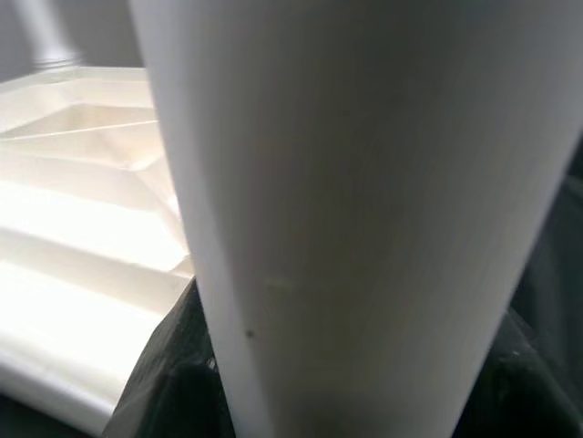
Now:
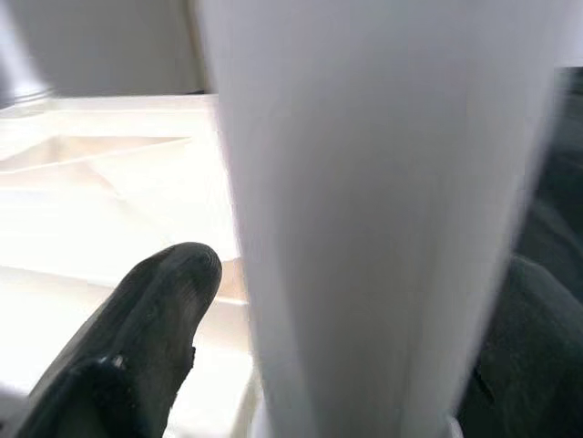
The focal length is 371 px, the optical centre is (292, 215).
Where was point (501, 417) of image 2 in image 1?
on the gripper
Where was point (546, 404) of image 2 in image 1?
out of view
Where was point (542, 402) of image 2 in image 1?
out of view
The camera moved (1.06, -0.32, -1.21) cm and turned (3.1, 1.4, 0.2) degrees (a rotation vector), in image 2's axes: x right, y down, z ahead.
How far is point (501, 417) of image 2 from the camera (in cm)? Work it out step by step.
In image 1: it moves with the camera, so can't triangulate
Estimated depth ≈ 6.8 cm
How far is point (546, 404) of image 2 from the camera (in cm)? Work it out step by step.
In image 1: out of view, so can't triangulate
Estimated depth ≈ 6.1 cm
